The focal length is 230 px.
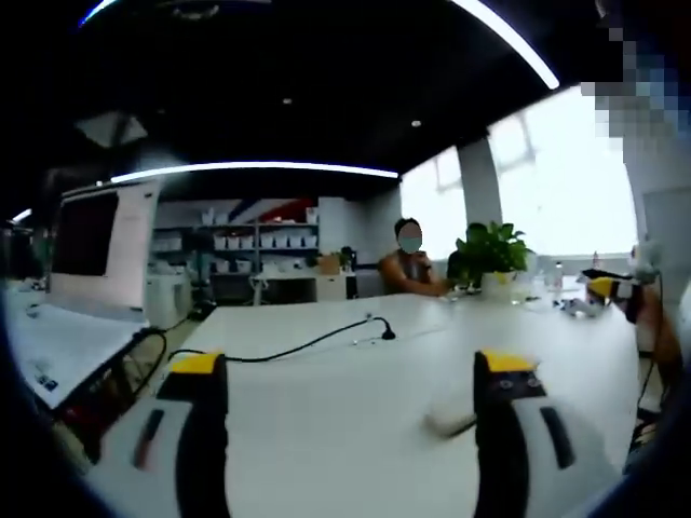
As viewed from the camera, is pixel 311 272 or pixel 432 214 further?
pixel 432 214

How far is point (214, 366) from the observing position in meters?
0.081

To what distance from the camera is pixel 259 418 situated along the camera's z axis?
0.745 ft

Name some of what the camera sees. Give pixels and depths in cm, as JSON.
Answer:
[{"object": "cutlery case", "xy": [448, 419], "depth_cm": 21.5}, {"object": "white table", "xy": [324, 378], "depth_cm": 35.8}]

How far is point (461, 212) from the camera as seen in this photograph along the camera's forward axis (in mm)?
3065

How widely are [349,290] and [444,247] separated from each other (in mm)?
1701

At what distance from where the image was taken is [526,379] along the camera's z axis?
0.063 m

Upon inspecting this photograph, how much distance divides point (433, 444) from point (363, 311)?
2.358 feet

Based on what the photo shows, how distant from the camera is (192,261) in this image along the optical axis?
3028 mm

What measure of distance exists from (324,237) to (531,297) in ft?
15.437

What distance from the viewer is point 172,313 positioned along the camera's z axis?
93.13 inches

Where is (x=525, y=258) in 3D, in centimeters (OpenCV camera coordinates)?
(83.4, 0.2, 85.6)

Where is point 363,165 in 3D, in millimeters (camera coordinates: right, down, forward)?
(216, -1754, 4050)

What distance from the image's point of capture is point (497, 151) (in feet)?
7.673

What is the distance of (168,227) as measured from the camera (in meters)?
3.836

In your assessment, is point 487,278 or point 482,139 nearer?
point 487,278

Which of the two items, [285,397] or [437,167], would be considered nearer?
[285,397]

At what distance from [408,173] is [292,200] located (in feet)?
8.867
